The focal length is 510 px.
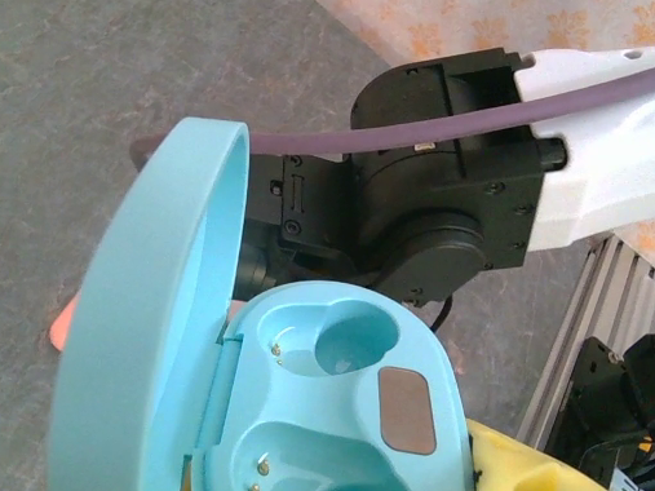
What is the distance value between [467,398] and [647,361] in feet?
0.517

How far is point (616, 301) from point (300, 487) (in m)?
0.696

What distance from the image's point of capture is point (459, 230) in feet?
0.581

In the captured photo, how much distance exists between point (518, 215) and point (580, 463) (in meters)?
0.413

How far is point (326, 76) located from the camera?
657 millimetres

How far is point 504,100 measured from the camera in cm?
19.4

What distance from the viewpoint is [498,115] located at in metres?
0.169

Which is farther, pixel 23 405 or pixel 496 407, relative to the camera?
pixel 496 407

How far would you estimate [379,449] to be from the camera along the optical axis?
0.229ft

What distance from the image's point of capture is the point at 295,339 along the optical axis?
0.093 m

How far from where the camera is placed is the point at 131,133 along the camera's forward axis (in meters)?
0.485

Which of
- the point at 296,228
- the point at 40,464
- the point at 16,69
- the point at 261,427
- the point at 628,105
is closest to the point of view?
the point at 261,427

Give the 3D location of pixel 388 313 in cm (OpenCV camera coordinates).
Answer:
(1.1, 1.3, 9.4)

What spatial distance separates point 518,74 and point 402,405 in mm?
153

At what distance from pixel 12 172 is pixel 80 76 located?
5.25 inches

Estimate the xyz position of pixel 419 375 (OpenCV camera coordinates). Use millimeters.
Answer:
(15, 21, 83)

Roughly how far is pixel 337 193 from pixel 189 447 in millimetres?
168

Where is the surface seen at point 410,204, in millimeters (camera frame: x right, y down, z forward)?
(28, -14, 176)

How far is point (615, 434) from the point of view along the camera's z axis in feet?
1.569

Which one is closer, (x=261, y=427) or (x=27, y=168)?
(x=261, y=427)

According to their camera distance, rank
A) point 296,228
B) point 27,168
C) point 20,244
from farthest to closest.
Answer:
point 27,168
point 20,244
point 296,228

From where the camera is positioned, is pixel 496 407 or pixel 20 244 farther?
pixel 496 407

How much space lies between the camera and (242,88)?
582 millimetres
